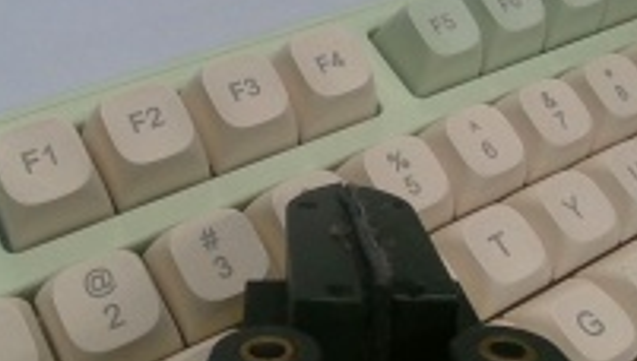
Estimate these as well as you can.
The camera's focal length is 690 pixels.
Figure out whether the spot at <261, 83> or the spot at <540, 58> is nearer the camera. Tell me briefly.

It looks like the spot at <261, 83> is nearer.

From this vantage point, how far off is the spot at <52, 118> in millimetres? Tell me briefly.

Depth: 111 millimeters.

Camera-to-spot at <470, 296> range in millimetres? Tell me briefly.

Somewhere near 116 millimeters.

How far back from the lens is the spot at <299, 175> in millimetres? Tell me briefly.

It's roughly 124 millimeters from the lens.

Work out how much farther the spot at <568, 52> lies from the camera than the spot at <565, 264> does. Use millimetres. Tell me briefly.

The spot at <568, 52> sits 35 millimeters further back.

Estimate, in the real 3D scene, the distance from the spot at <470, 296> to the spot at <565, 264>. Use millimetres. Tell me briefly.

Roughly 23 millimeters.

